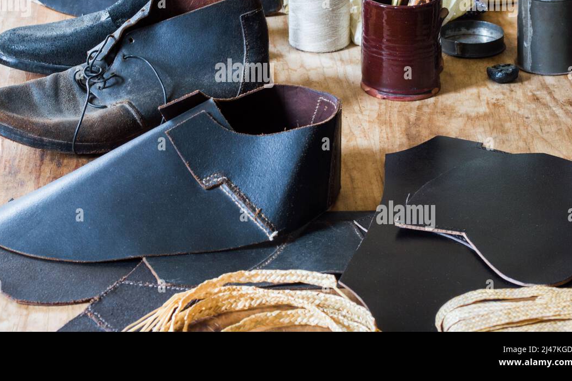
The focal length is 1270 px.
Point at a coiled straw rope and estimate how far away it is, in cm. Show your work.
Position in the image: (261, 297)
Edges: (124, 329), (365, 308)
Apparent span = sqrt((365 - 124)**2 + (329 - 308)**2) = 242 px
Actual span ~ 14.8 cm
Distance = focal length * actual span / apparent span = 1270 * 14.8 / 242 = 77.7 cm
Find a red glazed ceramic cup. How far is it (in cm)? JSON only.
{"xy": [400, 46], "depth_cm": 100.3}
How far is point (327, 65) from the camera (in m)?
1.096
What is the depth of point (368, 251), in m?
0.821
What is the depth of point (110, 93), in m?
0.982
